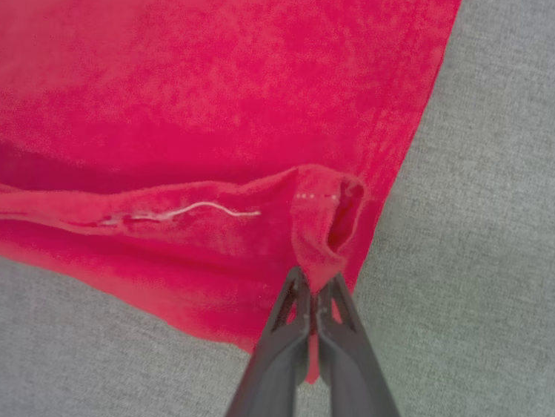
farther item, pixel column 420, row 208 vs pixel column 5, row 404 - pixel column 5, row 404
